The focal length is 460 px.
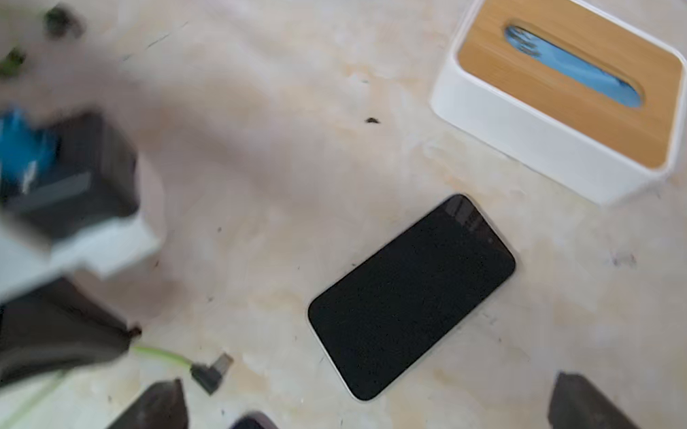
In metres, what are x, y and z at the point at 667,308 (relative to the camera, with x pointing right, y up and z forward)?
(0.253, -0.067, 0.356)

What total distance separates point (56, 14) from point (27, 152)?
279mm

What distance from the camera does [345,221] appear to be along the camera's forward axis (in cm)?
34.4

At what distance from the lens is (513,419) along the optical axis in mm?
318

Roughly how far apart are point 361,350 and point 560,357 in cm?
14.5

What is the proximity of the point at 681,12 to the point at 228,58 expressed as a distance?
473mm

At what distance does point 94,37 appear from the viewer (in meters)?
0.36

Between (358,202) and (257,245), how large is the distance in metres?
0.08

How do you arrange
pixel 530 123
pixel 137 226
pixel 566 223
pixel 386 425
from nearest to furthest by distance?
pixel 137 226 < pixel 386 425 < pixel 530 123 < pixel 566 223

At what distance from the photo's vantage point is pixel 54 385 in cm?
29.2

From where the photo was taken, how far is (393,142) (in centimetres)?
36.9

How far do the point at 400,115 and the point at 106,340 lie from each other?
25.4 cm

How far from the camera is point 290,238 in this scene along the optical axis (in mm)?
335

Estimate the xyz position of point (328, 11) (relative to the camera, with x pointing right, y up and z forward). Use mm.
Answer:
(-13, 173, 401)

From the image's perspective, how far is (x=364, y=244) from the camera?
1.116ft

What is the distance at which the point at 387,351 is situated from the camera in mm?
313

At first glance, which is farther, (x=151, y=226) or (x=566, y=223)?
(x=566, y=223)

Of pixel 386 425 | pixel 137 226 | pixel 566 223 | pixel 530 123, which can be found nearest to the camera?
pixel 137 226

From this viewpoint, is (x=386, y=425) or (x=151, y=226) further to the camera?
(x=386, y=425)

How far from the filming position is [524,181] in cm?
37.3

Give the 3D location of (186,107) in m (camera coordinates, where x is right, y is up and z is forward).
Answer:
(-0.121, 0.079, 0.355)

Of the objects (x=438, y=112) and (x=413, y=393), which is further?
(x=438, y=112)

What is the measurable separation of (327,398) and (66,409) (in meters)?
0.15
